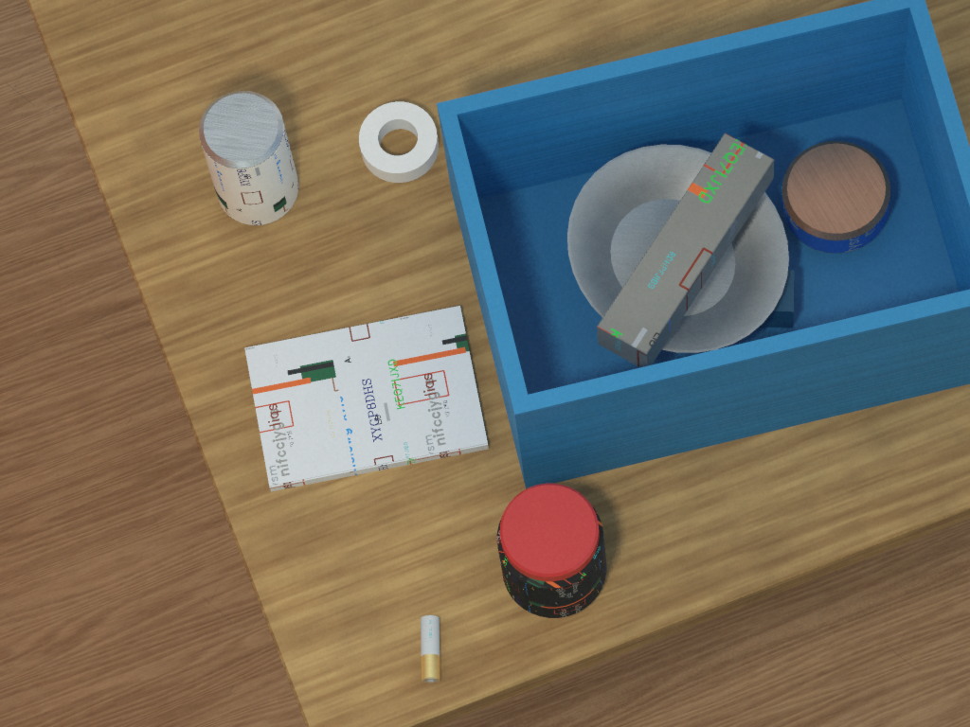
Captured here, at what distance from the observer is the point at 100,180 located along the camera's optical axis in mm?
3256

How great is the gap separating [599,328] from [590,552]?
174mm

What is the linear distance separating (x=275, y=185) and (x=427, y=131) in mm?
141

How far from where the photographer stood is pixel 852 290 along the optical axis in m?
3.182

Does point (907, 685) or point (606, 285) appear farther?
point (907, 685)

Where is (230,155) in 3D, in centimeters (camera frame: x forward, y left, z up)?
(312.3, 19.6, 16.0)

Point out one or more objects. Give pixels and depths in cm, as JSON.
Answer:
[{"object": "book", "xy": [366, 398], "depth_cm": 316.4}, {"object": "battery", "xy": [430, 648], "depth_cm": 308.5}]

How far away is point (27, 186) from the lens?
3.974m

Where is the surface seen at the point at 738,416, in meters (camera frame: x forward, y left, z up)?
(3.099, -0.194, -0.041)

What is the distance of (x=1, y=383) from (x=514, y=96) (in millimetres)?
986

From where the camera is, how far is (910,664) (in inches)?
147.58

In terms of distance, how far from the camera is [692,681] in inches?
147.83

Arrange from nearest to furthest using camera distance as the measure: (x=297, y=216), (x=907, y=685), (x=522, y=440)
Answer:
1. (x=522, y=440)
2. (x=297, y=216)
3. (x=907, y=685)

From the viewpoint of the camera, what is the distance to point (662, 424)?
10.091ft

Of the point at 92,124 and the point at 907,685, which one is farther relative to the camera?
the point at 907,685

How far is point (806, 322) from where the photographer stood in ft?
10.414

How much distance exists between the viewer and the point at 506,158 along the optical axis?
3.168 meters

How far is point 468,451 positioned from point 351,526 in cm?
10.8
